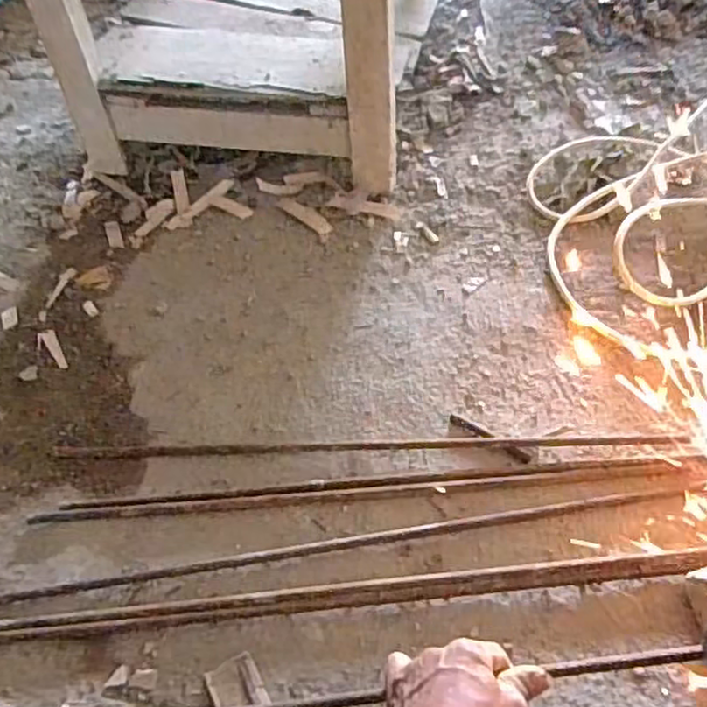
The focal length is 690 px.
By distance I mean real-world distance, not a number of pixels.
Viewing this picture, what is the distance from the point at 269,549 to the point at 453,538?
0.566 ft

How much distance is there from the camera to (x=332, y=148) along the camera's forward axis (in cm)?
92.5

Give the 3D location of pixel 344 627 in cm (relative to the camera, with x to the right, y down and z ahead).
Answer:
(-0.8, 24.1, 60.1)

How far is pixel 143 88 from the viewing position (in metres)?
0.918

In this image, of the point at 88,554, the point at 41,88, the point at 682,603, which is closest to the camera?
the point at 682,603

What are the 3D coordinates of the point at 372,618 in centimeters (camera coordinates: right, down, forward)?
(1.6, 23.3, 60.5)

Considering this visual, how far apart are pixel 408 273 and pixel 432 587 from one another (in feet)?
1.305

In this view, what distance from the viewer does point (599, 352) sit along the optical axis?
768 millimetres

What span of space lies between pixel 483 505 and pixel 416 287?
29.6 centimetres

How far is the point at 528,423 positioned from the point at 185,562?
369 millimetres

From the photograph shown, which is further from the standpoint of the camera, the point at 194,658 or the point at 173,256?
the point at 173,256

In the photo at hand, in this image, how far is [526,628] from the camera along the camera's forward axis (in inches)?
23.33

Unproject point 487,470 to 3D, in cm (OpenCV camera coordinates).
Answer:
(13.2, 11.6, 68.6)

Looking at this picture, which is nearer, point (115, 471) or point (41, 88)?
point (115, 471)

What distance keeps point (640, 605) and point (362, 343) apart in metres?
0.385

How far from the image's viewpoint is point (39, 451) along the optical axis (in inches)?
29.39

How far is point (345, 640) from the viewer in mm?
595

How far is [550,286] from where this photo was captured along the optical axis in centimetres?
83.5

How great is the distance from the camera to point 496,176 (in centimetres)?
97.0

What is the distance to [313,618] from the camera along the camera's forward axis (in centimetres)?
60.6

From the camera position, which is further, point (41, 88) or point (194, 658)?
point (41, 88)

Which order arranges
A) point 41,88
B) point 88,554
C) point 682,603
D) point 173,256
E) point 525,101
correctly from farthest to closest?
point 41,88, point 525,101, point 173,256, point 88,554, point 682,603

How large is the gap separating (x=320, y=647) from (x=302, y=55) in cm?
75.4
